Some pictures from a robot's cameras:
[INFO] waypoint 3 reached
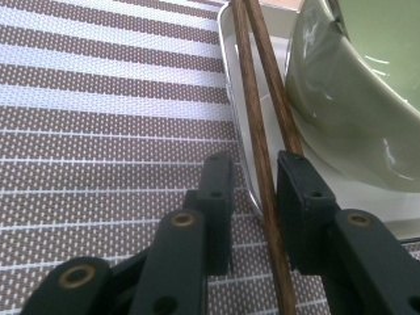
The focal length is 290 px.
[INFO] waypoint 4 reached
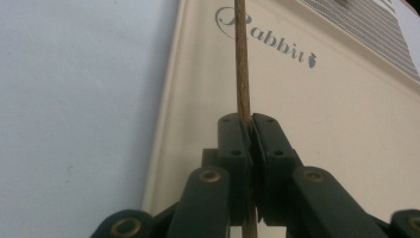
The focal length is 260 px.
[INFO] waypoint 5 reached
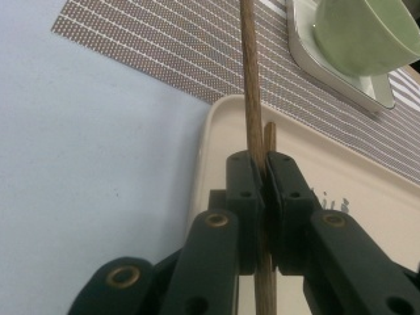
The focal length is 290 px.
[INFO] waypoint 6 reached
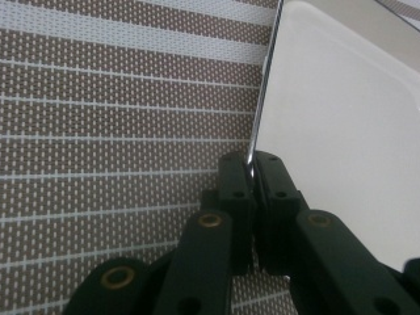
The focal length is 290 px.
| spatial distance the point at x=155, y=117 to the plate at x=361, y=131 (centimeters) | 12 |
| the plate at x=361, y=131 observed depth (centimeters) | 16 |
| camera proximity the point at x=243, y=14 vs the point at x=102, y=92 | point at x=102, y=92 |
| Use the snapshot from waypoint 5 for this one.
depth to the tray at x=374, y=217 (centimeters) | 22 |
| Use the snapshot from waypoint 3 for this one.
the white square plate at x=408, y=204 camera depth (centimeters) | 15 |
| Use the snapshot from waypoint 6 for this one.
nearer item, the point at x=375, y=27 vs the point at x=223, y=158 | point at x=223, y=158 |
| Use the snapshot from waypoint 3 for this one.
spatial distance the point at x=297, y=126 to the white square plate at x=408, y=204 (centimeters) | 8 |
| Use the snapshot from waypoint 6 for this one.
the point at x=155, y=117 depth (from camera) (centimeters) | 11 |
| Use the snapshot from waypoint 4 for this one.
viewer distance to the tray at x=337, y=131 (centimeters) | 20 |
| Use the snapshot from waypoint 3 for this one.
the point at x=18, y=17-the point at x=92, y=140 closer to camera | point at x=92, y=140 |
